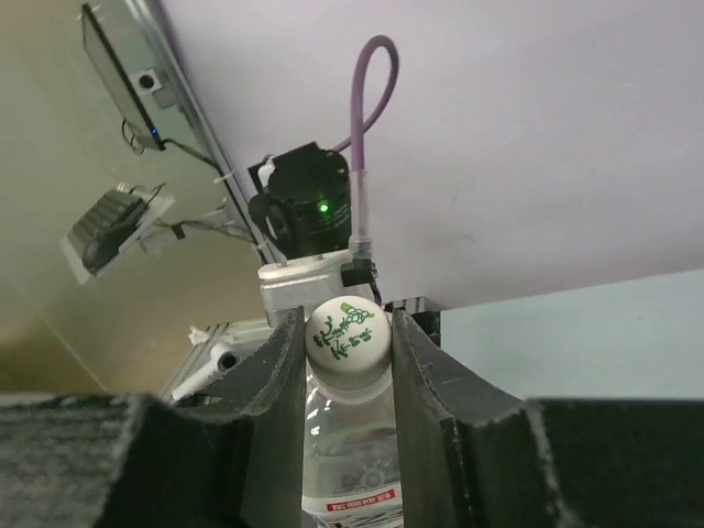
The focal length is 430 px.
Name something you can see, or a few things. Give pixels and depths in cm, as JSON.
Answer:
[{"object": "whitish bottle cap", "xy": [347, 333], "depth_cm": 13.9}]

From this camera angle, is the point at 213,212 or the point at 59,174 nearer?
the point at 213,212

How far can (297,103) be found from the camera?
76.9 cm

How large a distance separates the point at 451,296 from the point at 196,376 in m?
0.574

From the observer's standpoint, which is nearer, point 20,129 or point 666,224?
point 666,224

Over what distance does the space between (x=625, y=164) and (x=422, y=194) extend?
1.134 ft

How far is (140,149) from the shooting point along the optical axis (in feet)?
3.153

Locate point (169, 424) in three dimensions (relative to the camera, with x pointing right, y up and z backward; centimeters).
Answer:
(-1.8, -1.5, -4.2)

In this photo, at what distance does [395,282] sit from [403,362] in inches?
33.04

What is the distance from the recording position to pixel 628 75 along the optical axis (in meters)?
0.653

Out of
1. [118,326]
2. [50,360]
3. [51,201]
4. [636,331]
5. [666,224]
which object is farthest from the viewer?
[50,360]

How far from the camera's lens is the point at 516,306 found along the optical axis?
82.0 cm

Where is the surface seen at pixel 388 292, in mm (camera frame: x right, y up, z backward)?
(71, -56, -955)

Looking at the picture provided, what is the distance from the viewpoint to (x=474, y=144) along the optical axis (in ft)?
2.468

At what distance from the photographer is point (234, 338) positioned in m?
1.055

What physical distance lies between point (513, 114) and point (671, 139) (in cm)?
25.5

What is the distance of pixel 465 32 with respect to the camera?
0.662m

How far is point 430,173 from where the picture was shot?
79.4 centimetres
